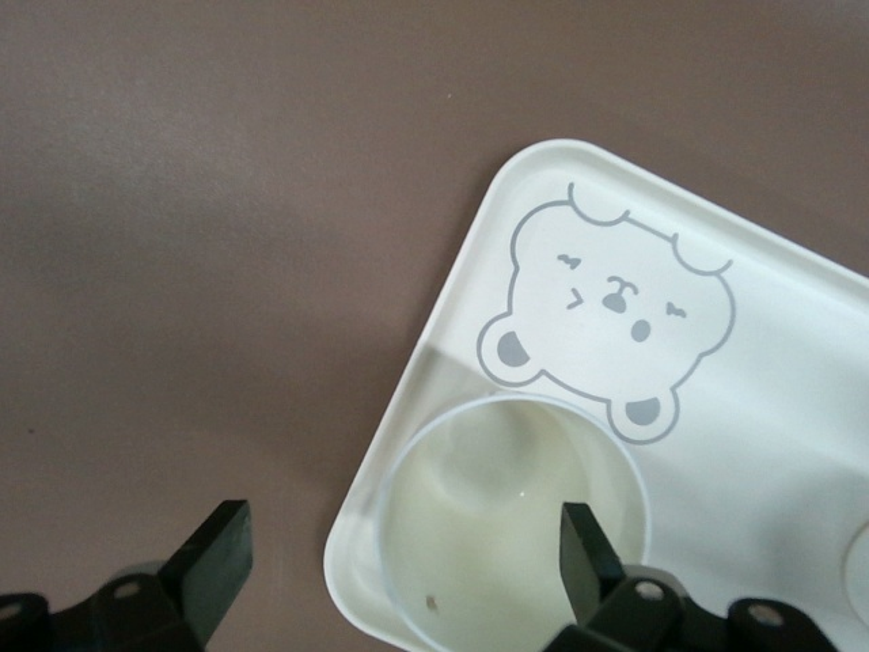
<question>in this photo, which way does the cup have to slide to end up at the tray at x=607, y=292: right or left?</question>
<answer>right</answer>
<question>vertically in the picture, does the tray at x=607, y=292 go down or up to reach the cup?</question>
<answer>down</answer>
